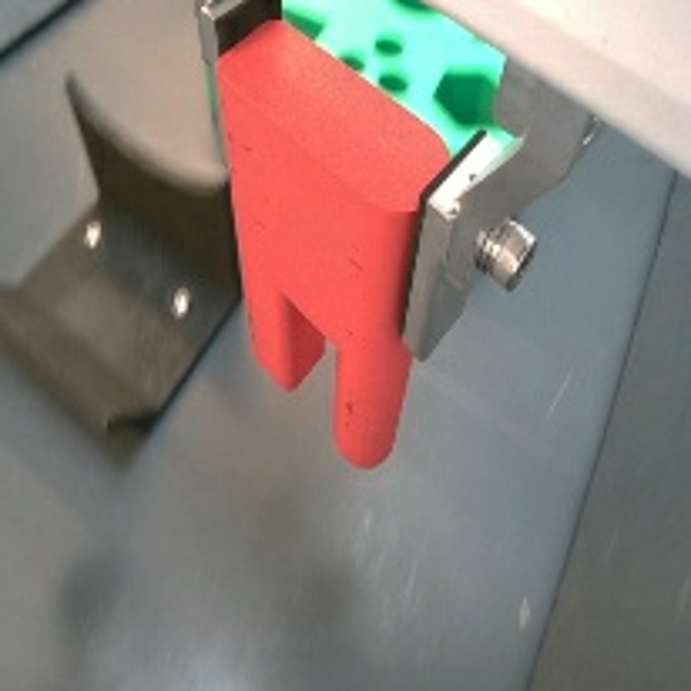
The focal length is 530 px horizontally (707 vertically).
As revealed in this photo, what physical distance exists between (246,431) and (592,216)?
261 millimetres

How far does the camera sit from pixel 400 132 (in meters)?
0.117

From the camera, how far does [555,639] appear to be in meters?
0.239

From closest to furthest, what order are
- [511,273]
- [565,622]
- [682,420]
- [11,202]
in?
1. [511,273]
2. [565,622]
3. [682,420]
4. [11,202]

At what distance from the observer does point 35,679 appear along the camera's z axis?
0.227m

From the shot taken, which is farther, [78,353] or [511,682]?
[78,353]

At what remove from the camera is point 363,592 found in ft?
0.833

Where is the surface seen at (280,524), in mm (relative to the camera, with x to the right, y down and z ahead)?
(-33, 68, 265)

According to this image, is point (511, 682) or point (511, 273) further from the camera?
point (511, 682)

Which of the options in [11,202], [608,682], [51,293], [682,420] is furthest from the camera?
[11,202]

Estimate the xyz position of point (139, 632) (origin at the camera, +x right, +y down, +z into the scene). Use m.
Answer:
(-0.096, 0.100, 0.238)

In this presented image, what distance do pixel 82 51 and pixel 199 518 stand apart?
13.25 inches

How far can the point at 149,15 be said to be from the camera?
17.75 inches

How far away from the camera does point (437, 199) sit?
10.4cm

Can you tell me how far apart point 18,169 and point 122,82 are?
0.324 ft

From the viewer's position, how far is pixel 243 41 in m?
0.131

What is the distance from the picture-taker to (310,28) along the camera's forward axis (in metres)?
0.377

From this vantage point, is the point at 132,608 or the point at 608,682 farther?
the point at 132,608

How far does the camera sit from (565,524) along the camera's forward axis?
27.5cm

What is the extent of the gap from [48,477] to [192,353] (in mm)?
90

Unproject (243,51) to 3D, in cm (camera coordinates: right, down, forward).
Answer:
(-2.6, -5.6, 12.9)

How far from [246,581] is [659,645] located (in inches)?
6.81

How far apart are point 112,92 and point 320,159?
0.362m
